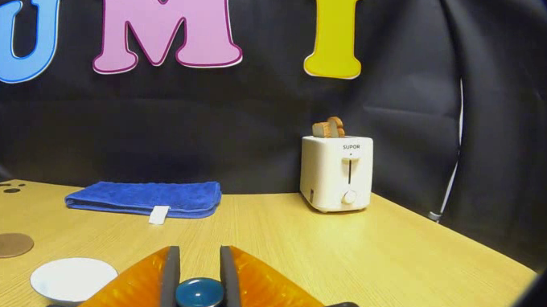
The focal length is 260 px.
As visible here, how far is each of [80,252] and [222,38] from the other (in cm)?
59.3

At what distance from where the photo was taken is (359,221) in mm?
485

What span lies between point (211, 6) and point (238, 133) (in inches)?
14.88

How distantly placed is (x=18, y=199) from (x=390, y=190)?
105.7 centimetres

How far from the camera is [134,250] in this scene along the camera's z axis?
32.4 centimetres

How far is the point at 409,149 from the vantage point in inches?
26.74

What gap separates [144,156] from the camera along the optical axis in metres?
0.632

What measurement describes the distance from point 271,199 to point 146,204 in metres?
0.321

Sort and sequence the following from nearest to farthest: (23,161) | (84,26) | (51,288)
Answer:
(51,288) < (84,26) < (23,161)

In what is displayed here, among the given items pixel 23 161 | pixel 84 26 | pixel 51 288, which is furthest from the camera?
pixel 23 161

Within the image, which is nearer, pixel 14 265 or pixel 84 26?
pixel 14 265

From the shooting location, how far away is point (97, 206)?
0.474 metres

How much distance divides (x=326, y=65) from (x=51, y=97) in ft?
2.534

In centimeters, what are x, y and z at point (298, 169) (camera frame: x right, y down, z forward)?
(7.3, 5.0, 72.4)

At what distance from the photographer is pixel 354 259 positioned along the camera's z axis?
0.335m

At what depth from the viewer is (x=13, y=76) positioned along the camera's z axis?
1.399 ft

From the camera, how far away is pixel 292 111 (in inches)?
26.03

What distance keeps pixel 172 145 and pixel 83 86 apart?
0.320 meters

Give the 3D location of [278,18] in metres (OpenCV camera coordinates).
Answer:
(0.035, -0.375, 0.561)

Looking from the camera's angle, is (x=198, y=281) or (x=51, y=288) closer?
(x=198, y=281)

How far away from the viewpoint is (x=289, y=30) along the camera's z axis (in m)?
0.577

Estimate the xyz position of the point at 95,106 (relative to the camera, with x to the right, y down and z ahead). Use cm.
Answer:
(-47.1, -14.4, 55.7)
